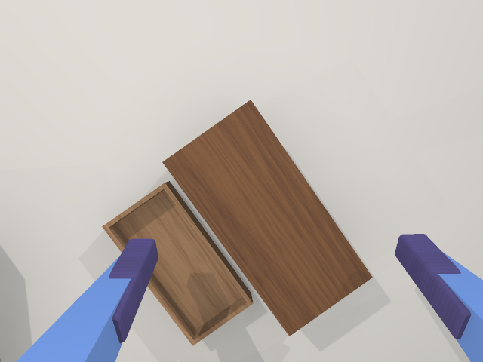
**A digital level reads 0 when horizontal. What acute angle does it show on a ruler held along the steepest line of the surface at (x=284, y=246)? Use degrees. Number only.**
0

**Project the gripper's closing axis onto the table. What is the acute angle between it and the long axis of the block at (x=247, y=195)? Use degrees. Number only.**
56

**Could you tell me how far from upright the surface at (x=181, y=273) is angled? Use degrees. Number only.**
90

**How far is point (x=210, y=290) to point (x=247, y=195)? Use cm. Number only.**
5.4

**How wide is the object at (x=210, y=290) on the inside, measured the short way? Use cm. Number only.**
2.8

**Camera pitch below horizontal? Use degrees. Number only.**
86

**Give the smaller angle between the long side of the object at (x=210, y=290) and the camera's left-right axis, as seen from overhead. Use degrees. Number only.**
55

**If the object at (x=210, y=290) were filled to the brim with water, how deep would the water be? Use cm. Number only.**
0.8

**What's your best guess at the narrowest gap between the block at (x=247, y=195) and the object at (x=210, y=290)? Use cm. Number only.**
0.7

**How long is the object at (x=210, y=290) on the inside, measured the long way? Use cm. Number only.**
6.1

